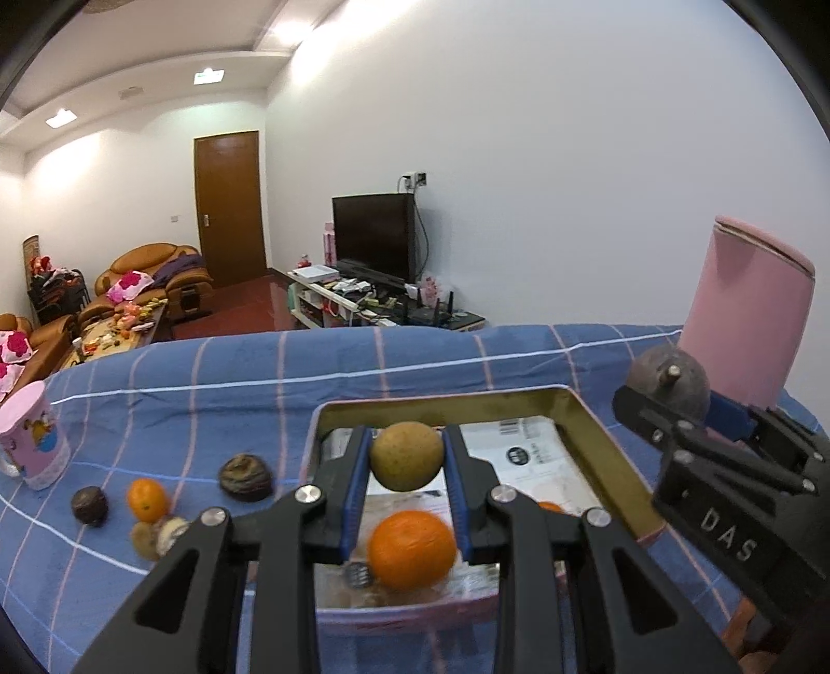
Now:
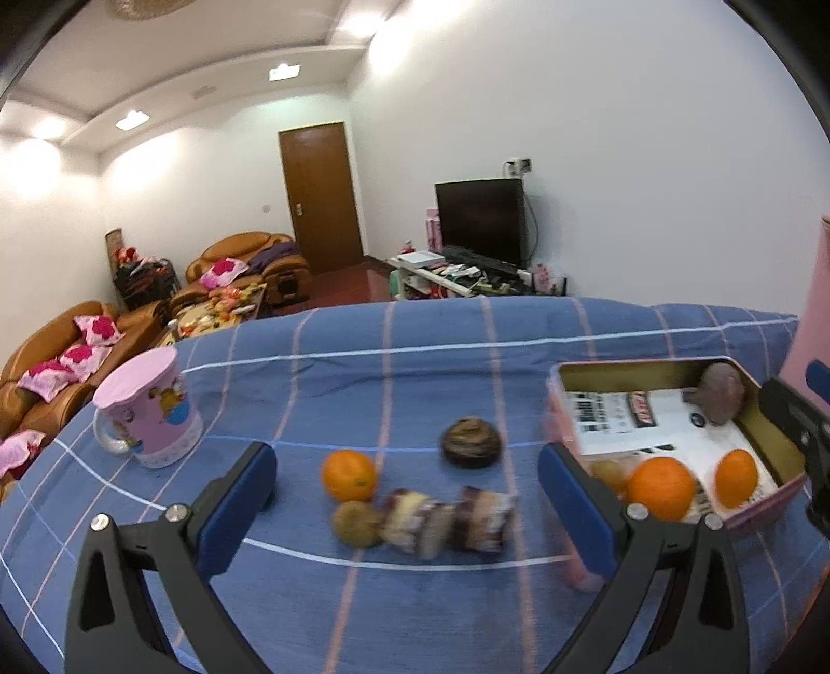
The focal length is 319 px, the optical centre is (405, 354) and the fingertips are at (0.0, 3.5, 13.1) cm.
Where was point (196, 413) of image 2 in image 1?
[64, 441]
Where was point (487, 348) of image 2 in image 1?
[275, 384]
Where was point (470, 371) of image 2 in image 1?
[259, 407]
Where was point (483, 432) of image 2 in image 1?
[248, 469]
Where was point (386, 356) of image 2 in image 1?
[192, 393]
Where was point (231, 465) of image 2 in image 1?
[79, 488]
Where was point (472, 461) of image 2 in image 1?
[240, 495]
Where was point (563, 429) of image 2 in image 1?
[309, 470]
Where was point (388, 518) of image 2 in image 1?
[157, 538]
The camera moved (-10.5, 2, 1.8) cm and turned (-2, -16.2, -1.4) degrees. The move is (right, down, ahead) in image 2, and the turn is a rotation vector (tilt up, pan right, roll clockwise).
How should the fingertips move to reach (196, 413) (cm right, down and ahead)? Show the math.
In image 1: (64, 441)
Lens distortion: too large to triangulate
Estimated depth ≈ 26.3 cm
Right of the camera ≈ -20.7 cm
Down from the camera ≈ 5.9 cm
From the fingertips = (right, down, depth) − fingertips = (-20.7, 5.9, 26.3) − (0.0, 3.5, 13.1) = (-20.7, 2.4, 13.2) cm
If I closed now, would that point be between the fingertips? no
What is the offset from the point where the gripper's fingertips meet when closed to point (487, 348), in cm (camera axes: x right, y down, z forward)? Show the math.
In image 1: (275, 384)
Lens distortion: too large to triangulate
Estimated depth ≈ 26.3 cm
Right of the camera ≈ 7.0 cm
Down from the camera ≈ -0.5 cm
From the fingertips = (right, down, depth) − fingertips = (7.0, -0.5, 26.3) − (0.0, 3.5, 13.1) = (7.0, -4.0, 13.2) cm
If I closed now, would that point be between the fingertips? no
